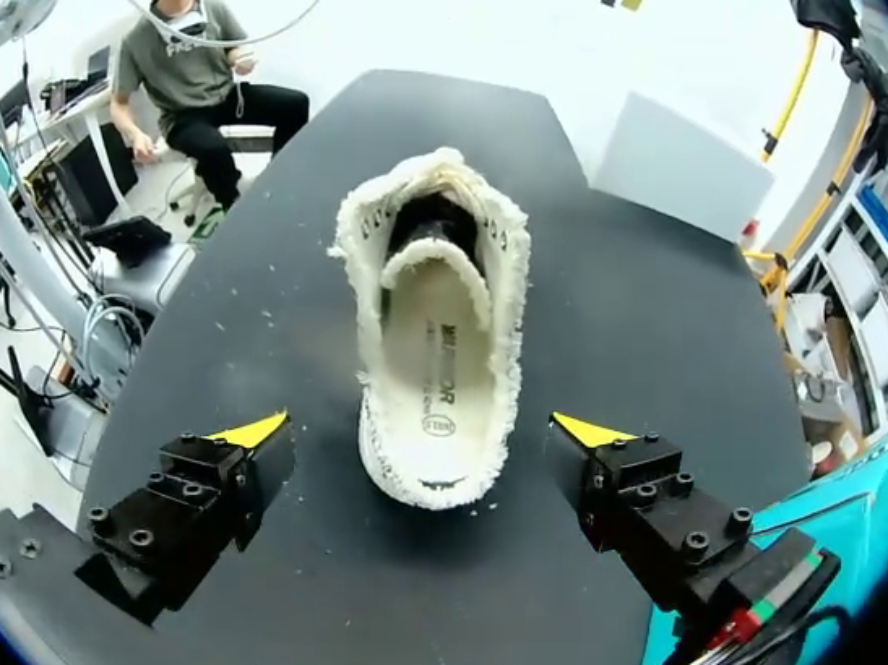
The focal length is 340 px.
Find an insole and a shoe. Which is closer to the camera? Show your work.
Insole: pixel (442, 381), depth ≈ 18.1 cm
Shoe: pixel (431, 247), depth ≈ 15.6 cm
Comparison: 15.6 < 18.1
Answer: shoe
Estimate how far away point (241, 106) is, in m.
1.024
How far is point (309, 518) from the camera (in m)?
0.150
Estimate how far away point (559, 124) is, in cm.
50.2
